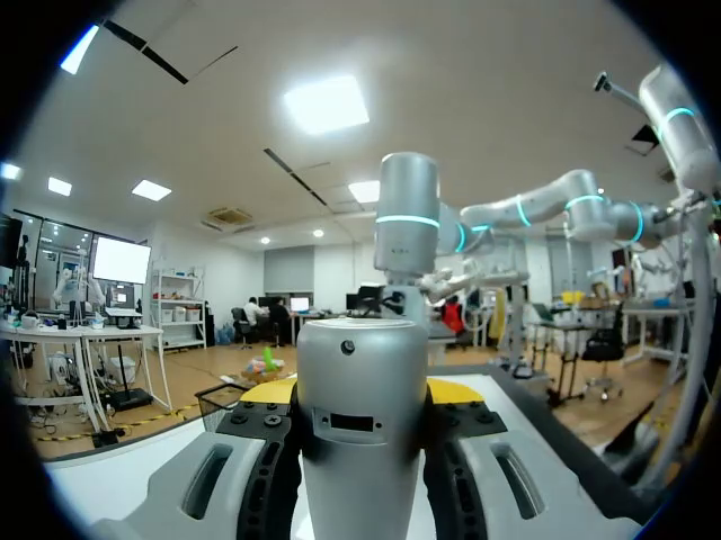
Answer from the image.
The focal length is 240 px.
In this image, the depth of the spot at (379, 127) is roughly 202.9 centimeters.
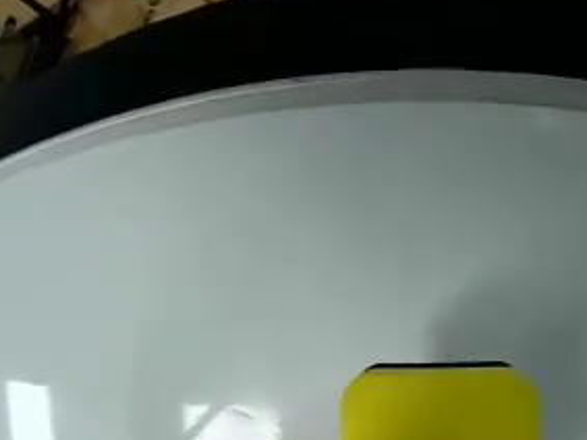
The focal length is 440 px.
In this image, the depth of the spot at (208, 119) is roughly 20.9 centimeters.
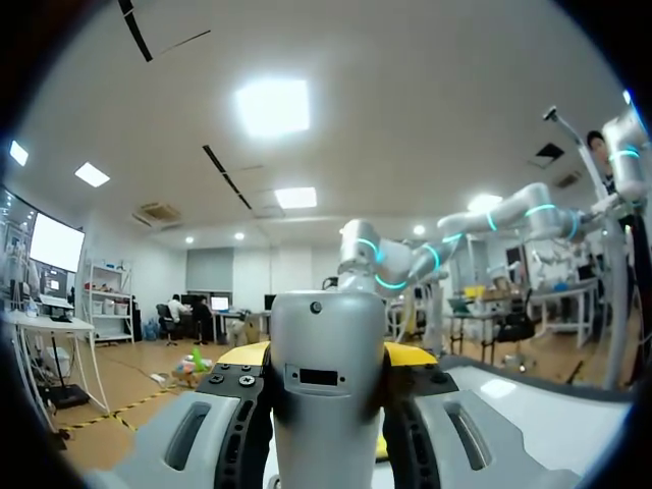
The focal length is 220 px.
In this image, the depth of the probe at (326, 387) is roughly 6.9 centimeters.
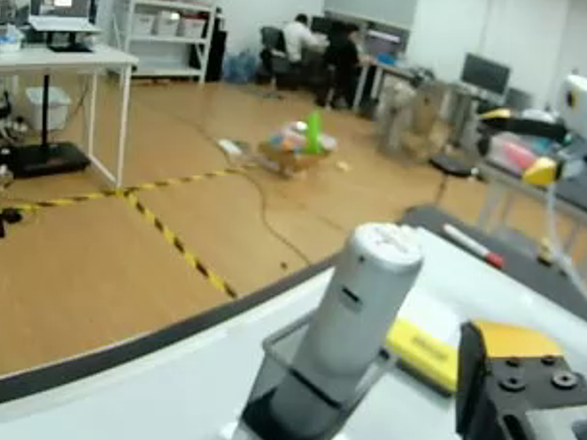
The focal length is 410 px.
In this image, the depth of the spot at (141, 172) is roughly 235.3 centimeters.
